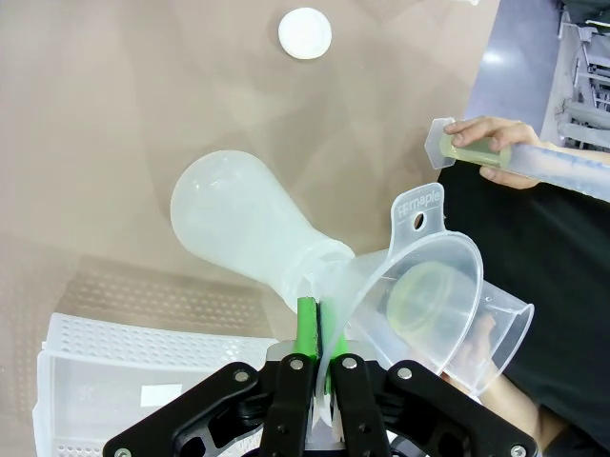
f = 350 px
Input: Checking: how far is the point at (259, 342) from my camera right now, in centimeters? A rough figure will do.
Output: ~39 centimeters
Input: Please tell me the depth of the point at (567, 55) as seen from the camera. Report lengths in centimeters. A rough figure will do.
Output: ~247 centimeters
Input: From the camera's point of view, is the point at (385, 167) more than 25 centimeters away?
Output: Yes
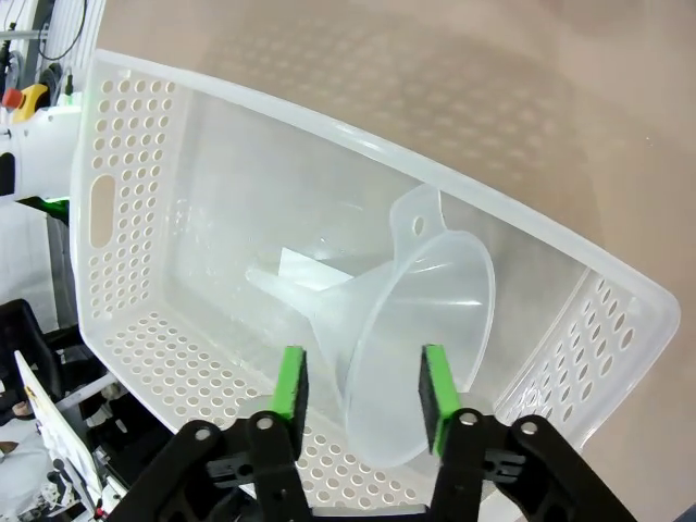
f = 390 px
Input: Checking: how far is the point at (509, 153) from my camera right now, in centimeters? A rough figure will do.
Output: ~16 centimeters
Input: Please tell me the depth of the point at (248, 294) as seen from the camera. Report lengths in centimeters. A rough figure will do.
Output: ~26 centimeters
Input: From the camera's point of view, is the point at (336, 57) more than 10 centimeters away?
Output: Yes
